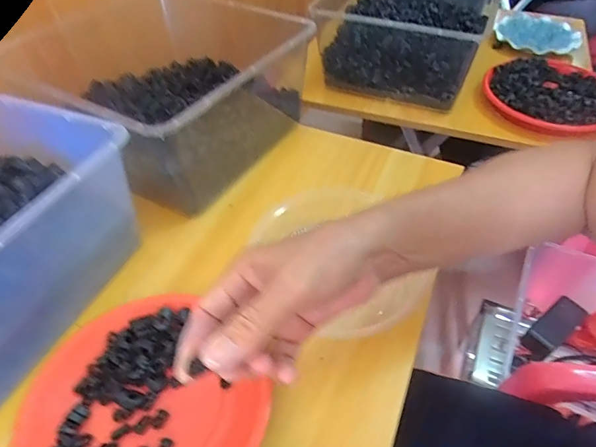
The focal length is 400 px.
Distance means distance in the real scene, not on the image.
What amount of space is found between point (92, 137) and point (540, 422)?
53.1cm

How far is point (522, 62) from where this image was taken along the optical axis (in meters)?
0.748

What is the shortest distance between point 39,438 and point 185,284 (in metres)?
0.224

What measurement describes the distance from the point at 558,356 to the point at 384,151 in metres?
0.504

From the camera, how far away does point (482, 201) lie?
0.288 metres

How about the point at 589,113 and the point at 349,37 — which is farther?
the point at 349,37

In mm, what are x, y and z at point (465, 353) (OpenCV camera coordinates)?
(398, 309, 898)

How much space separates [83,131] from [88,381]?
234mm

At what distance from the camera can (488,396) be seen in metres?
0.429

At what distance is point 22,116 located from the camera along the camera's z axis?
0.431m

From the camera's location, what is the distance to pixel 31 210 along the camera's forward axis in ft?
1.060

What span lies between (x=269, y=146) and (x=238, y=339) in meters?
0.372

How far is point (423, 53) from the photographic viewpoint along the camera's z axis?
0.769 meters

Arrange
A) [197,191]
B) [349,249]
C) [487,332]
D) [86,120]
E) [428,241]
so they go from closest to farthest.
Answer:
[349,249] < [428,241] < [86,120] < [197,191] < [487,332]

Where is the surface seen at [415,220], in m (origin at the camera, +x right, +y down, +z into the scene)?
(0.079, -0.002, 0.259)

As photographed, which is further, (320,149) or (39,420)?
(320,149)

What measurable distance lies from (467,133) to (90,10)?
625mm

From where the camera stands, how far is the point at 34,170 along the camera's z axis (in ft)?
1.502

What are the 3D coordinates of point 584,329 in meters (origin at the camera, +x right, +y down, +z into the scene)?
(0.520, 0.192, 0.673)

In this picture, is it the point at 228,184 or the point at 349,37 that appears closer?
the point at 228,184

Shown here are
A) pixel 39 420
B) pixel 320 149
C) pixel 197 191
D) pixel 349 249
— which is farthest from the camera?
pixel 320 149

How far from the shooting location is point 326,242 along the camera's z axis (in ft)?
0.797

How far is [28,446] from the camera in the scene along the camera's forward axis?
1.039 feet
